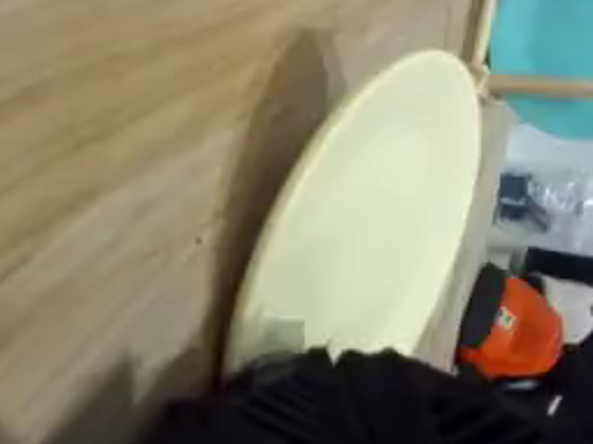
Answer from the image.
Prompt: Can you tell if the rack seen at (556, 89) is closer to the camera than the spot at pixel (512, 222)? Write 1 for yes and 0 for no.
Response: 1

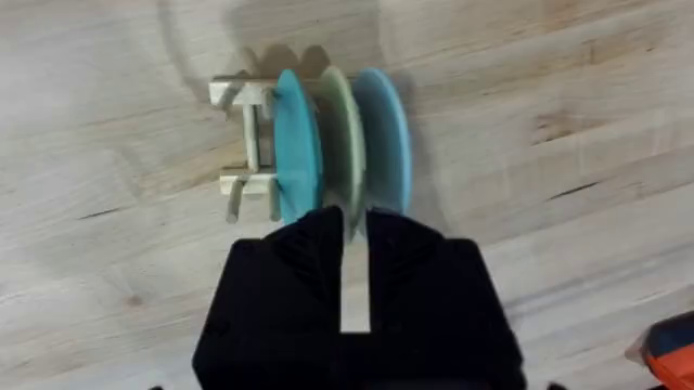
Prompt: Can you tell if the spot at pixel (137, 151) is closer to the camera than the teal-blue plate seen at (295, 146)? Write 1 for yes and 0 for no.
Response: 0

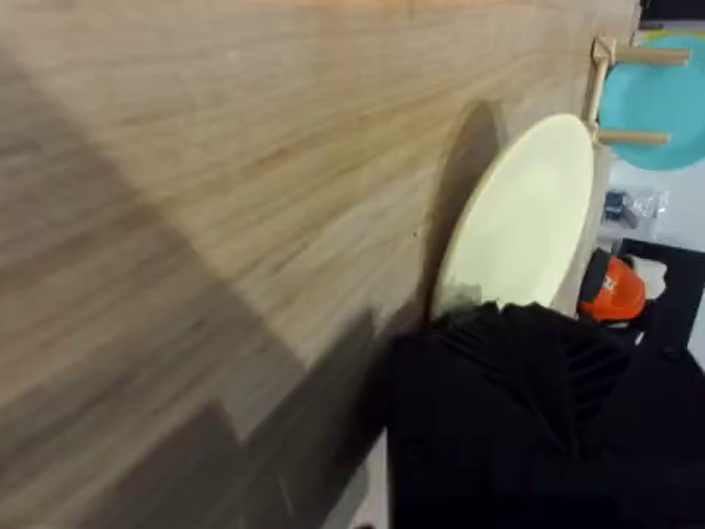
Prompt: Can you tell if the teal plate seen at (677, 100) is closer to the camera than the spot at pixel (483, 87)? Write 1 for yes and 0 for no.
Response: 0

